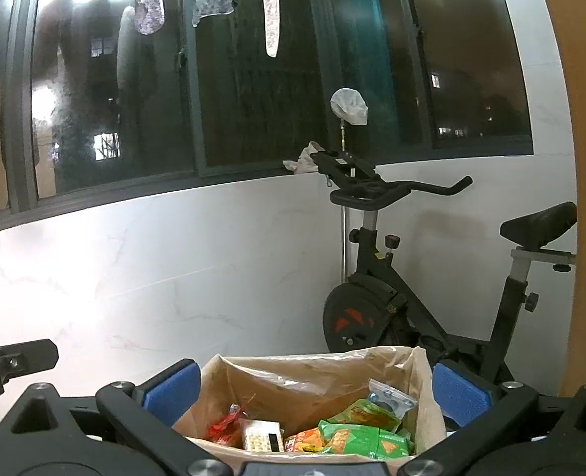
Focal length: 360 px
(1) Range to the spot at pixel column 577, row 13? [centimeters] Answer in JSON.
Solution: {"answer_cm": 43.4}
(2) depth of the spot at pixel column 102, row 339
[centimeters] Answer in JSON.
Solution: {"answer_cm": 114.0}
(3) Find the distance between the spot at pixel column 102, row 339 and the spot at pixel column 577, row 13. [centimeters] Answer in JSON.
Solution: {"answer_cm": 157.5}
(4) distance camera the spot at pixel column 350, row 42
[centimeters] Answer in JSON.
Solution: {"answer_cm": 173.6}
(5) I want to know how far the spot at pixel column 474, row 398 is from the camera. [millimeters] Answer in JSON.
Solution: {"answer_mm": 86}
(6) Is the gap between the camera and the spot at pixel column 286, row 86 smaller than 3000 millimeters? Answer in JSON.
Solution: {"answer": true}
